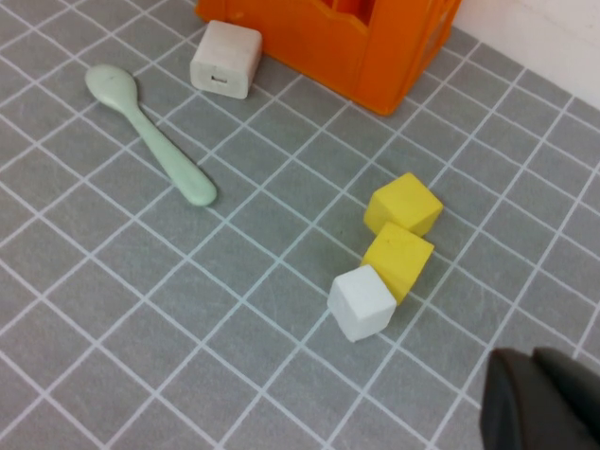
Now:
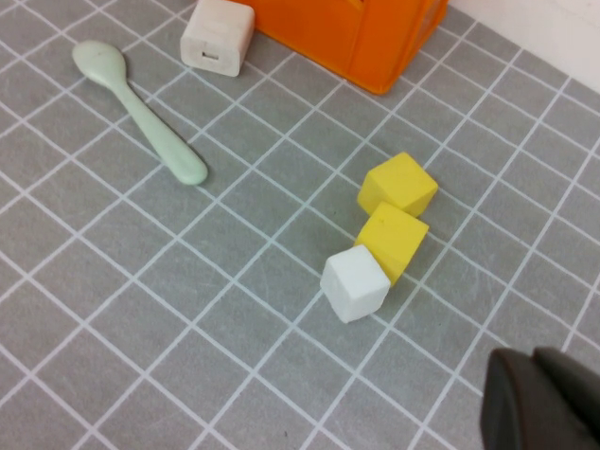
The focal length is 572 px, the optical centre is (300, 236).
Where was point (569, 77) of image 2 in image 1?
[572, 96]
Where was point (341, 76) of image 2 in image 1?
[347, 97]
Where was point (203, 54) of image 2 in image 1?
[213, 78]
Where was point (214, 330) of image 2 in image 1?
[223, 349]
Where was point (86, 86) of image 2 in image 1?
[98, 110]
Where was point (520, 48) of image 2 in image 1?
[524, 68]
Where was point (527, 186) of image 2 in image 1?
[532, 204]
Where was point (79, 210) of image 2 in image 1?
[91, 232]
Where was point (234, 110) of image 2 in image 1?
[242, 131]
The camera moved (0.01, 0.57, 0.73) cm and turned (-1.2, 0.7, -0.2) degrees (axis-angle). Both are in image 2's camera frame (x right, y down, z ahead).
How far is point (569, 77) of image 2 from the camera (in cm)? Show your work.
Match in image 1: (572, 96)
Lens distortion: small
With the camera's turn undone = (572, 96) rotated by (1.2, -0.7, 0.2) degrees = (565, 85)
Shift in y = 85 - 77 = 8 px, too small to triangulate
Depth: about 52.2 cm
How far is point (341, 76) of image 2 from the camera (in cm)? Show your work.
Match in image 1: (347, 97)
Lens distortion: small
With the camera's turn undone = (347, 97) rotated by (1.2, -0.7, 0.2) degrees = (341, 85)
Shift in y = 85 - 76 = 9 px, too small to triangulate
Depth: about 48.8 cm
